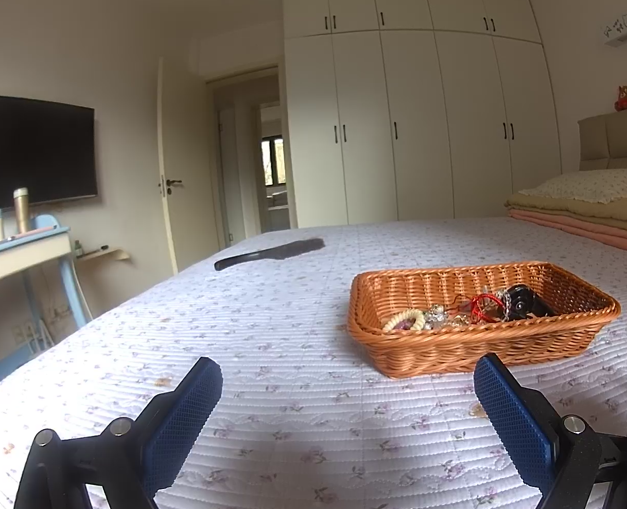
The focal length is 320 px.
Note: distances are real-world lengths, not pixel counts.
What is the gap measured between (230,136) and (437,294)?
407.9cm

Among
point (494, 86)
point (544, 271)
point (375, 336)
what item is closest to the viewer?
point (375, 336)

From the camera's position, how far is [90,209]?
5.143 ft

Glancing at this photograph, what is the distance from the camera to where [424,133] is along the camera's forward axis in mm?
2020

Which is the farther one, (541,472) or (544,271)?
(544,271)

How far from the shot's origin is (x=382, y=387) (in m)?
0.266

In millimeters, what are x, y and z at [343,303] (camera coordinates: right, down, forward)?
(46, 77, 487)

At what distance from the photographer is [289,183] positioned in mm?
2387

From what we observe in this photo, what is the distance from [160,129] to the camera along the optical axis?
82.00 inches

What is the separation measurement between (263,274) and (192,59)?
286.5cm

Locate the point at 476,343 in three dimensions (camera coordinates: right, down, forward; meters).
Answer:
(0.136, 0.074, 0.233)

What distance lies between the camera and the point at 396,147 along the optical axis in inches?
81.70

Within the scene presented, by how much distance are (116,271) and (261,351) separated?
1848 mm

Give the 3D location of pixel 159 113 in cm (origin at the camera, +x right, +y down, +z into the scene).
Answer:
(-120.0, -107.6, 206.1)

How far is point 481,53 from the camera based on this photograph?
1.798 m

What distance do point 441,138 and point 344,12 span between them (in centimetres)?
125.4

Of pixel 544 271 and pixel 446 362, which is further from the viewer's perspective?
pixel 544 271

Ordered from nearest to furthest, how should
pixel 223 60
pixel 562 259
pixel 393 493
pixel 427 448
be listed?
pixel 393 493 < pixel 427 448 < pixel 562 259 < pixel 223 60

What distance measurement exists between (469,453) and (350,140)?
2.167 m

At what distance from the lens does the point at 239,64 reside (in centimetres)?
257.0

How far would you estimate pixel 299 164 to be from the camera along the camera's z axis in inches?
86.62

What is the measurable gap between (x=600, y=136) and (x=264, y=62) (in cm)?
271.3
